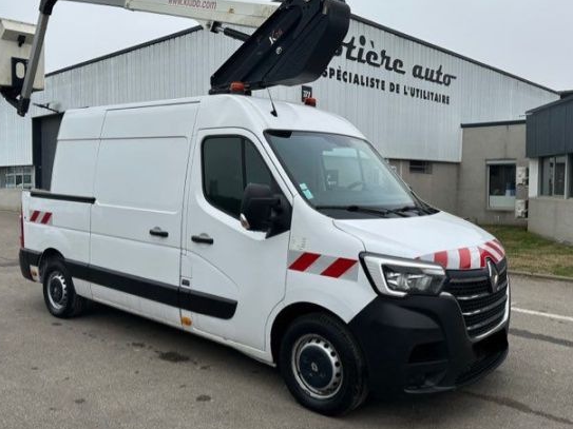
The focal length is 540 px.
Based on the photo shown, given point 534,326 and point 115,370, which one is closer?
point 115,370

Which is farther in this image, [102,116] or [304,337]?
[102,116]

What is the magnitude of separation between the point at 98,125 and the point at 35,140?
70.2ft

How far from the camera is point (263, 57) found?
5254 millimetres

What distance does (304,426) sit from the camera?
153 inches

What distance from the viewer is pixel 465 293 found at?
390cm

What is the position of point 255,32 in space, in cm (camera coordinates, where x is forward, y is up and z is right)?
(527, 180, -30)

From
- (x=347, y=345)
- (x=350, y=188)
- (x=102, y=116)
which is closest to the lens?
(x=347, y=345)

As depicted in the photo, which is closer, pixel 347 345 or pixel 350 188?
pixel 347 345

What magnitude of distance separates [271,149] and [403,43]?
635 inches

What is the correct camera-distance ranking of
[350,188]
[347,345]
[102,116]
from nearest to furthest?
[347,345], [350,188], [102,116]

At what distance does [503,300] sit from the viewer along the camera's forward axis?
442 centimetres

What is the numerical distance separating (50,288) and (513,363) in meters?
5.27

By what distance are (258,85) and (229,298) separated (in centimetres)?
211

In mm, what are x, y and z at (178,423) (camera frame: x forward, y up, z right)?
(3864, -1486, -768)

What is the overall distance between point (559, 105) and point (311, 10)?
1201cm

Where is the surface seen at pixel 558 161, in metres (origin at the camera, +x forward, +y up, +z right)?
(15.59, 1.48, 7.58)

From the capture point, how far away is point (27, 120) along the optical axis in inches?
987

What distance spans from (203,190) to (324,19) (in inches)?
74.4

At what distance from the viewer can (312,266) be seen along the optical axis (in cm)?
397

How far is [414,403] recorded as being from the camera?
14.3 ft

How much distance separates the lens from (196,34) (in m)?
16.3

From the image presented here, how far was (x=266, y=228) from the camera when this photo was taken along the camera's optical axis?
421 centimetres
